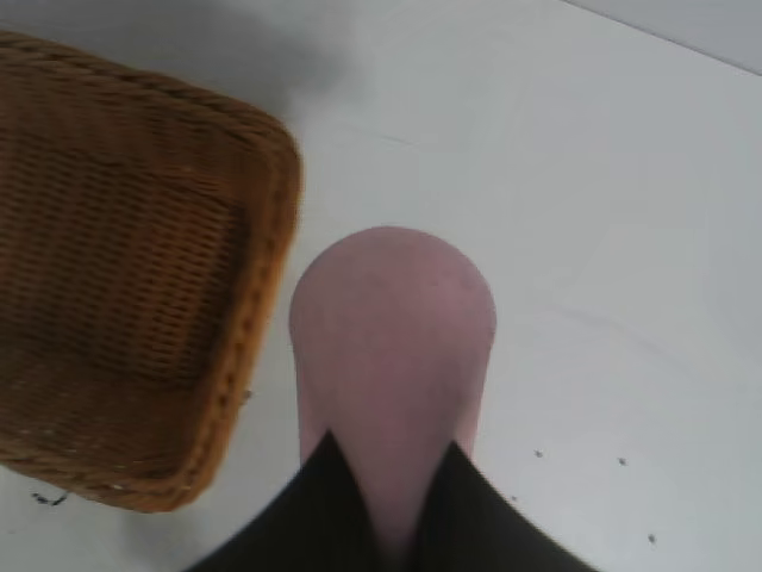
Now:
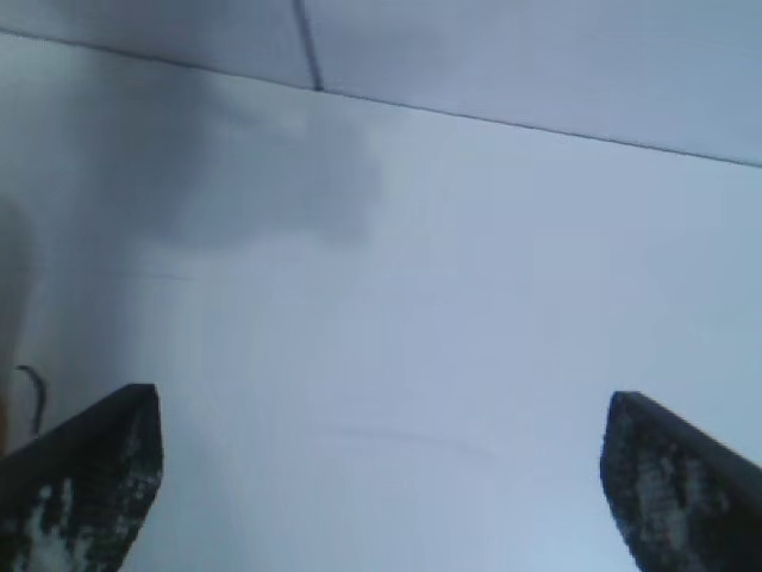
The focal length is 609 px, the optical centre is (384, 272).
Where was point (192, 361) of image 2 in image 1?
[432, 224]
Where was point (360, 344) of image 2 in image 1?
[578, 241]
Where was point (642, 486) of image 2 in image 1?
on the gripper
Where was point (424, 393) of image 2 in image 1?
[626, 295]
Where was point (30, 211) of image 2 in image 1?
[315, 62]
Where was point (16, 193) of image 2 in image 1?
[305, 43]
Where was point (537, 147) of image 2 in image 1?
out of view
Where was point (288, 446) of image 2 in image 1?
[501, 312]
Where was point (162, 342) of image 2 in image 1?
[410, 202]
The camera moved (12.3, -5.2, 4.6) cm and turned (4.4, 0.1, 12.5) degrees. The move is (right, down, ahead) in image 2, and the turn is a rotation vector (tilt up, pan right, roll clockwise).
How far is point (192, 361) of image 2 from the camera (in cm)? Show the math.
Same point in image 1: (432, 224)
Lens distortion: small
Without the rotation = (432, 224) rotated by (-4.4, -0.1, -12.5) degrees = (424, 261)
Shift in x = 424 − 192 = 232 px
Pixels from centre = 424 − 384 = 40 px
Depth = (focal length × move right − pixels from centre × move ahead) ÷ shift = (609 × 12.3 − 40 × 4.6) ÷ 232 = (7490.7 − 184) ÷ 232 = 7306.7 ÷ 232 = 31.5 cm
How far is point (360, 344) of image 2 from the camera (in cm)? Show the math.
Same point in image 1: (578, 241)
Lens distortion: small
Without the rotation = (578, 241) rotated by (-4.4, -0.1, -12.5) degrees = (570, 246)
Shift in x = 570 − 360 = 210 px
Pixels from centre = 570 − 384 = 186 px
Depth = (focal length × move right − pixels from centre × move ahead) ÷ shift = (609 × 12.3 − 186 × 4.6) ÷ 210 = (7490.7 − 855.6) ÷ 210 = 6635.1 ÷ 210 = 31.6 cm
